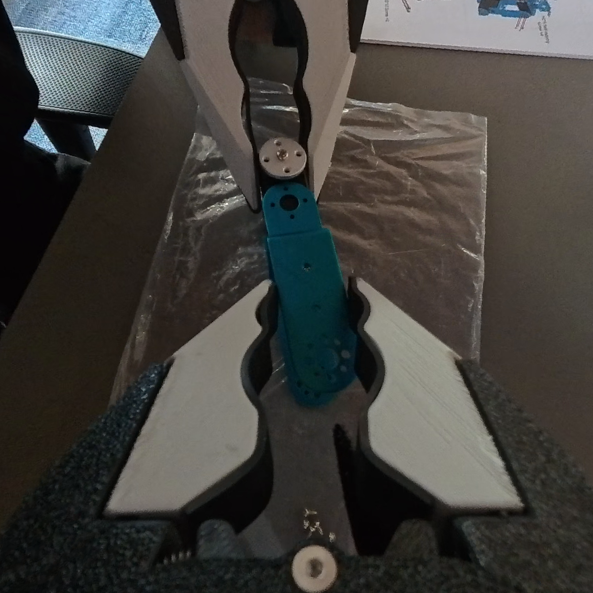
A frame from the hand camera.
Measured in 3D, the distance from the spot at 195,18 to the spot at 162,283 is 11.4 cm.
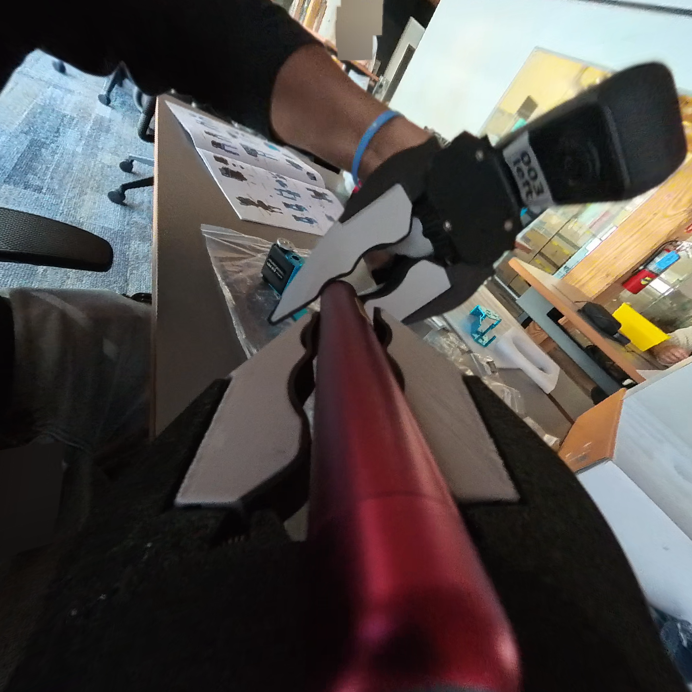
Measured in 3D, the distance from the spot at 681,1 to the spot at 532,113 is 148.5 cm.
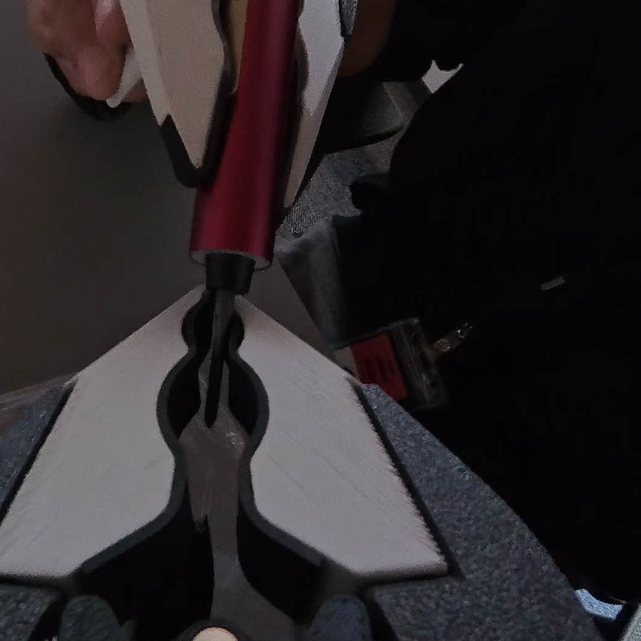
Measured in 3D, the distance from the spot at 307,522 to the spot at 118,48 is 13.6 cm.
